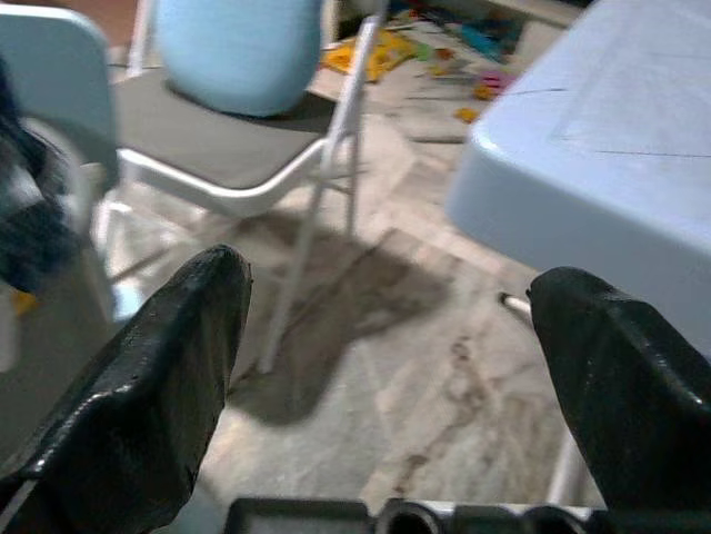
(1) Please tell me whether the point at x=316, y=107 or the point at x=444, y=316 is farther from the camera.
Solution: The point at x=444, y=316 is deeper.
(2) Depth comparison between the point at x=691, y=274 and the point at x=203, y=296: which is farther?
Solution: Looks like the point at x=691, y=274.
(3) Length of the straight line joining the point at x=203, y=296 and the point at x=222, y=275 in cm?
Solution: That's roughly 1.0 centimeters.
(4) camera to the point at x=570, y=33 distance pls
(in cm)
Solution: Roughly 27.8 centimeters from the viewpoint.
(5) Order the point at x=221, y=475 and the point at x=222, y=275 by distance to the camera: which is closest?
Solution: Pretty sure it's the point at x=222, y=275.
(6) Length of the straight line joining the point at x=221, y=475 and the point at x=316, y=107 in cm?
Solution: Around 66.8 centimeters.
(7) How far is the point at x=691, y=274 away from the point at x=570, y=33 in cm?
Solution: I get 19.1 centimeters.
